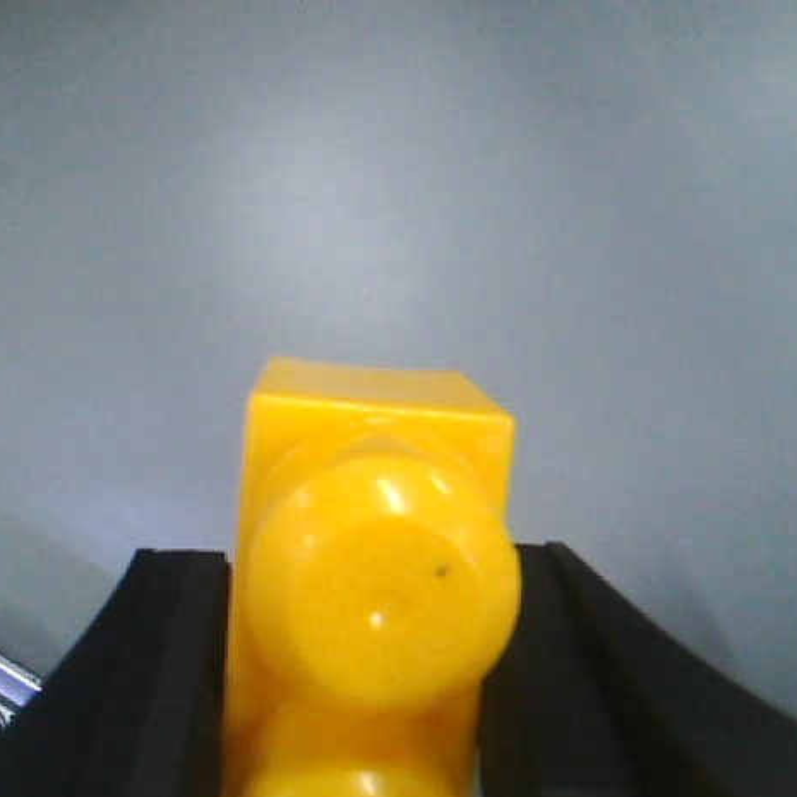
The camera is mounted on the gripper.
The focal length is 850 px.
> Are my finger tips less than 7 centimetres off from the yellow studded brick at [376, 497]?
yes
